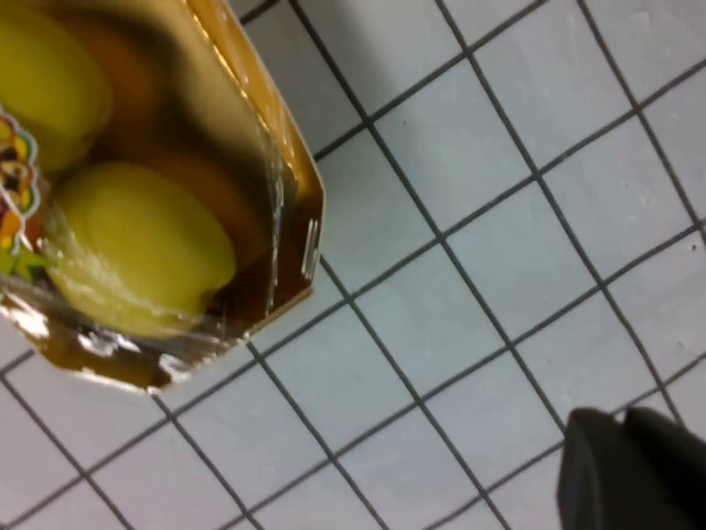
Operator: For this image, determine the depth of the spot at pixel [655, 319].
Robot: Roughly 25.3 cm
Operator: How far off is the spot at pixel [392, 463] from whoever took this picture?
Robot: Roughly 26.1 cm
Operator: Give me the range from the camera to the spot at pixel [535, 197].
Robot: Roughly 23.9 cm
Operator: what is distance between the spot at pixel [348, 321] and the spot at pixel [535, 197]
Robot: Roughly 8.1 cm
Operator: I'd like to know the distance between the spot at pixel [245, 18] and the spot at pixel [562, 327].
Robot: Roughly 15.7 cm
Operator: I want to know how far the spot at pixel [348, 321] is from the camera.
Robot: Roughly 24.7 cm
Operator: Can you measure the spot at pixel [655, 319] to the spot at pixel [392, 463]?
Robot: Roughly 11.4 cm
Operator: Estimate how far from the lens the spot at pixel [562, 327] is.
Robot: Roughly 25.2 cm
